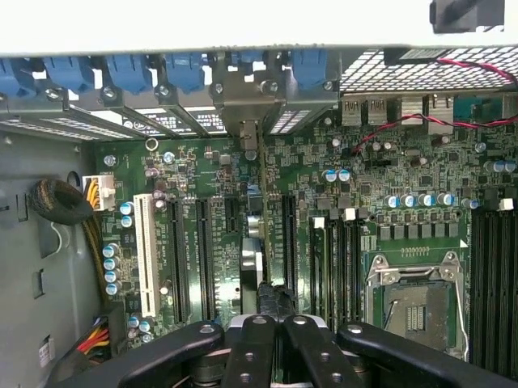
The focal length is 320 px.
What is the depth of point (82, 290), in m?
0.21
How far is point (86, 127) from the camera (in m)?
0.16
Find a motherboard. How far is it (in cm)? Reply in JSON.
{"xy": [362, 232], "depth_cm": 23.6}
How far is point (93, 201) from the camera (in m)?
0.20
